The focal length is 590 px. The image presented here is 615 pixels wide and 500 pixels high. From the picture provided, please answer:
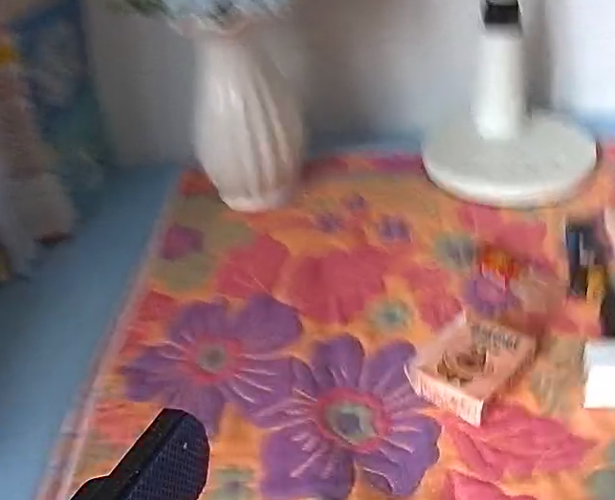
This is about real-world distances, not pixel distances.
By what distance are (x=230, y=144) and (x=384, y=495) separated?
303mm

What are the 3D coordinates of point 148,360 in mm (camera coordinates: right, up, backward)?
(-102, -68, -358)

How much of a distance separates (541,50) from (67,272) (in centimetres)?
51.0

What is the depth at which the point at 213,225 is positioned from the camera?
0.484 meters

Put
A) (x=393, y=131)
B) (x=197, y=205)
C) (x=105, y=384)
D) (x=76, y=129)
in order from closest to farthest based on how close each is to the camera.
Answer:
1. (x=105, y=384)
2. (x=197, y=205)
3. (x=76, y=129)
4. (x=393, y=131)

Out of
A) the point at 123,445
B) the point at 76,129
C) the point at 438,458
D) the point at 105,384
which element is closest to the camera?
the point at 438,458

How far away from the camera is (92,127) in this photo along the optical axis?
59.7cm

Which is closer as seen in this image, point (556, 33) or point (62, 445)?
point (62, 445)

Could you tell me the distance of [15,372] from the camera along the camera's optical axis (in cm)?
39.0

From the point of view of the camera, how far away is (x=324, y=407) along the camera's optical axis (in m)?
0.308

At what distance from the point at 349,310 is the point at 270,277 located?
0.222 ft

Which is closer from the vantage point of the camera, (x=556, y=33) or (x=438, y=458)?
(x=438, y=458)

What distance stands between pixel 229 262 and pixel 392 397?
0.582ft

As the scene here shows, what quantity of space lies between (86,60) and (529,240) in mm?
478

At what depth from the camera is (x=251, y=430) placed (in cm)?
30.3

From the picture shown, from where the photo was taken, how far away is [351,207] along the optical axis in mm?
470

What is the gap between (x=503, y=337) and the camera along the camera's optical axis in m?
0.304

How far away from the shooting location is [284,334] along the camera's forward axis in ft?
1.184

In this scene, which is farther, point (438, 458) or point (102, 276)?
point (102, 276)

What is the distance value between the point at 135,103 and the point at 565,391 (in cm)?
52.4

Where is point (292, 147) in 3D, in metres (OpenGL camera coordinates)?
(-0.014, 0.084, -0.487)

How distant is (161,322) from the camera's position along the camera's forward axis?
38.8 cm

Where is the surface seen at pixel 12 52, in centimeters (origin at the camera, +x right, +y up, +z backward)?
(-25.9, 16.1, -43.7)
